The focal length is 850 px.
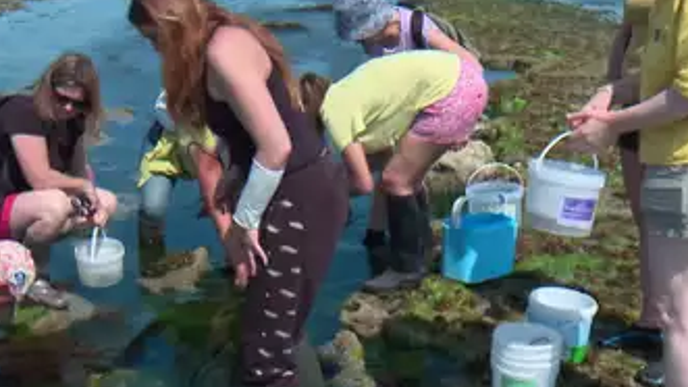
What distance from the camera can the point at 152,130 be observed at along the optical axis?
23.4 ft

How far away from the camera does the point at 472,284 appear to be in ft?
20.4

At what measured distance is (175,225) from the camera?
776cm

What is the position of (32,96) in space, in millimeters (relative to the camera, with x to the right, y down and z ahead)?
(-2105, -651, 5541)

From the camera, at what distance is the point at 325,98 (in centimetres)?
550

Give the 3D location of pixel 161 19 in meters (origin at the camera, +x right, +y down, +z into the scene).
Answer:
(-0.74, -0.71, 3.39)

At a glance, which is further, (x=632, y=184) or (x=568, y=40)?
(x=568, y=40)

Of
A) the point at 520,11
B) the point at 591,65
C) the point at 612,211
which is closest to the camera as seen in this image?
the point at 612,211

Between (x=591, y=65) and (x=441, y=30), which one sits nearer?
(x=441, y=30)

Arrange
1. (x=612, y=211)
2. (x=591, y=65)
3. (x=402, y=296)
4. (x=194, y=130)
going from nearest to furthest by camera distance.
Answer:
(x=194, y=130) < (x=402, y=296) < (x=612, y=211) < (x=591, y=65)

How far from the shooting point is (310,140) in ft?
12.8

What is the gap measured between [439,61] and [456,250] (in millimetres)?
1270

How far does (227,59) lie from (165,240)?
13.9ft

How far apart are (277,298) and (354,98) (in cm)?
197

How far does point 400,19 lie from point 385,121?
2.70 ft

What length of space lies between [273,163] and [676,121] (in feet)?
5.37

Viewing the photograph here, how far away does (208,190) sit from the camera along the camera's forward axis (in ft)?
18.9

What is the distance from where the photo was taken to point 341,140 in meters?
5.51

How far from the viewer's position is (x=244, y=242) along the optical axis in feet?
12.6

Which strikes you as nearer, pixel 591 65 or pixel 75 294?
pixel 75 294

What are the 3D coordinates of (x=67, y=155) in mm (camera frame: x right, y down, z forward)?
(-1964, -270, 5874)

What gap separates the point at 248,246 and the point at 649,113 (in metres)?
1.77

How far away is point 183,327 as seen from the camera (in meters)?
5.86
